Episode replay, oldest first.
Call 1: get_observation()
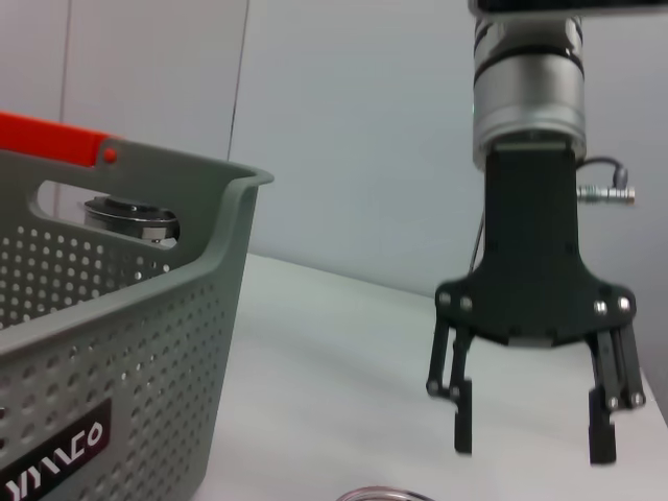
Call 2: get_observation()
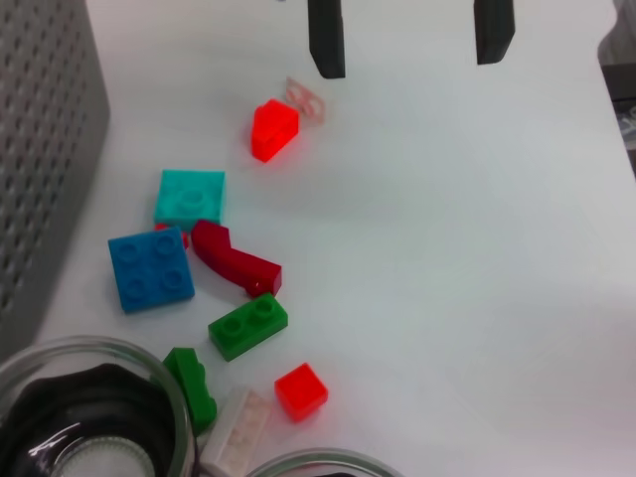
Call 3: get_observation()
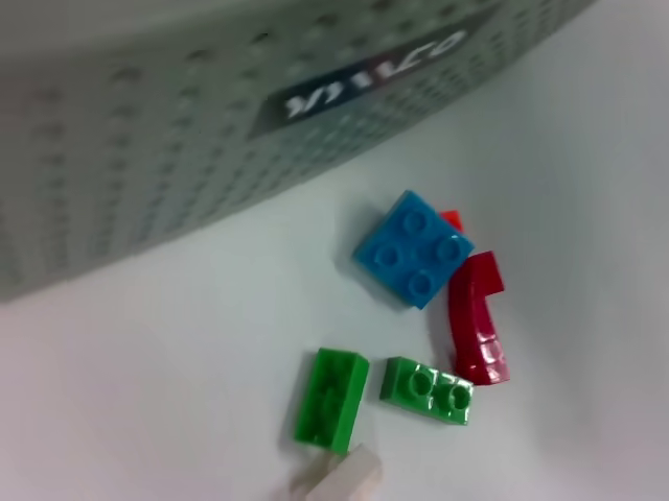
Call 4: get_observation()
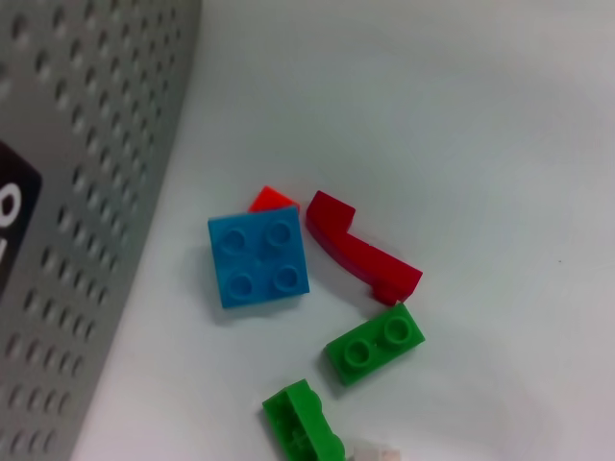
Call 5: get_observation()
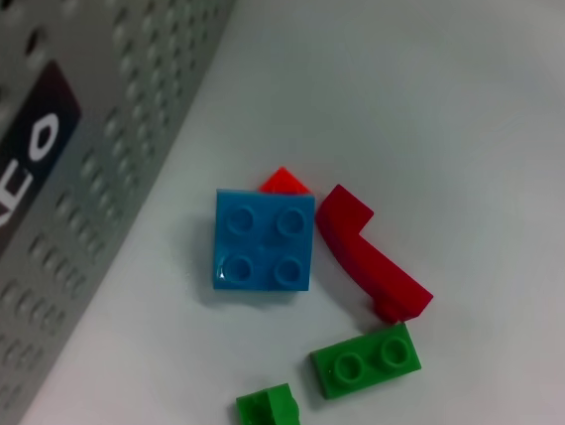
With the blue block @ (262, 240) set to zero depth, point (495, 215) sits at 0.03 m.
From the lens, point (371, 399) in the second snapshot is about 0.24 m away.
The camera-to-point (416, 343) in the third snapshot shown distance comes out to 0.23 m.
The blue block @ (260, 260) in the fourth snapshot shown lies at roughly 0.20 m from the camera.
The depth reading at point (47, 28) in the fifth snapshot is 0.09 m.
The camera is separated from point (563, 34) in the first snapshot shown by 0.37 m.
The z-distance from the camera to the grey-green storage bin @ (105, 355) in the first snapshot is 0.23 m.
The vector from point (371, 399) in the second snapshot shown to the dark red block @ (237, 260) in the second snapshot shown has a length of 0.08 m.
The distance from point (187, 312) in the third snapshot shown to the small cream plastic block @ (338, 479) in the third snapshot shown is 0.07 m.
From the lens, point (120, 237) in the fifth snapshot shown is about 0.18 m away.
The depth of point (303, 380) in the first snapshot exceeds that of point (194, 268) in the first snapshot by 0.27 m.
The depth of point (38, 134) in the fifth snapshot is 0.10 m.
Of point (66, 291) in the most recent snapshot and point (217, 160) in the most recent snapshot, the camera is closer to point (66, 291) in the most recent snapshot.
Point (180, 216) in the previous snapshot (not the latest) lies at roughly 0.22 m from the camera.
